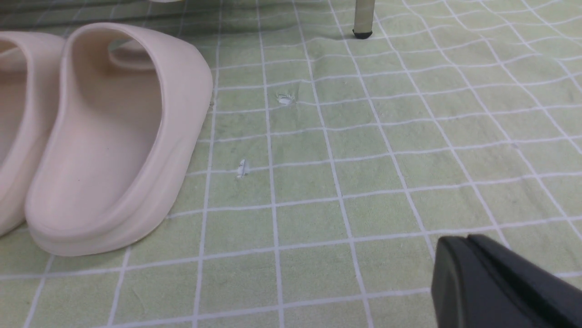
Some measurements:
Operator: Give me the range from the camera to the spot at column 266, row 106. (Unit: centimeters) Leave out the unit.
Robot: 39.2
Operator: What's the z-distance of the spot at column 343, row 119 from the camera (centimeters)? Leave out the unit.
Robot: 37.0
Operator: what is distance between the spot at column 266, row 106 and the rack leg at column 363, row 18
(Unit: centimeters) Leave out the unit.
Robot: 17.1
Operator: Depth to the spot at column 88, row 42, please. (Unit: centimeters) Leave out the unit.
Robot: 33.4
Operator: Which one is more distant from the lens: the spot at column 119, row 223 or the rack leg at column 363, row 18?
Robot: rack leg at column 363, row 18
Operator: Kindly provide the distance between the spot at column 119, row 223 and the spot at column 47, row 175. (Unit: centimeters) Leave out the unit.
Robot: 7.2
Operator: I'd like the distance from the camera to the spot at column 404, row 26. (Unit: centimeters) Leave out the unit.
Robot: 49.6
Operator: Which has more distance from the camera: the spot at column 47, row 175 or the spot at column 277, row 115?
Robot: spot at column 277, row 115
